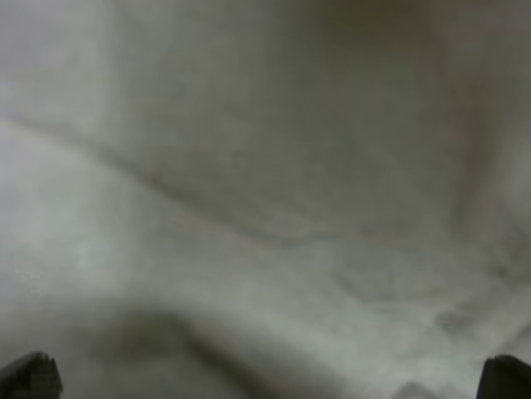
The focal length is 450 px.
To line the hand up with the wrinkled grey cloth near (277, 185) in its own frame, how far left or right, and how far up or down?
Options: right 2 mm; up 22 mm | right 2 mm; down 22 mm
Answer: right 2 mm; up 22 mm
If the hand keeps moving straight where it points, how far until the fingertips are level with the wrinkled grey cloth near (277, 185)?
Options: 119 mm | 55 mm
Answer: 55 mm
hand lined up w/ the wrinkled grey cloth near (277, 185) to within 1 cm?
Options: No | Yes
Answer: No
